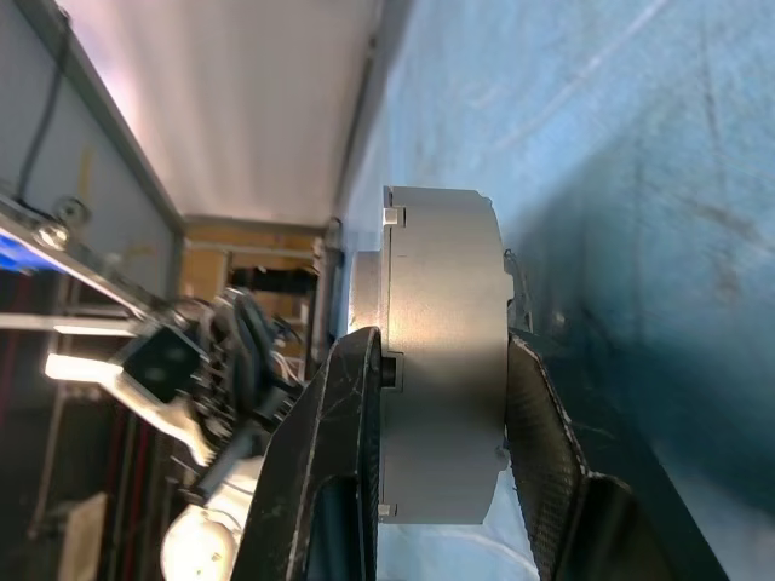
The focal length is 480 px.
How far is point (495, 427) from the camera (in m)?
0.088
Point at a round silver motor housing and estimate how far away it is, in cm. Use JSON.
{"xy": [437, 289], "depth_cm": 9.1}
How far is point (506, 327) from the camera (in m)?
0.088
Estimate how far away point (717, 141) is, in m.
0.090
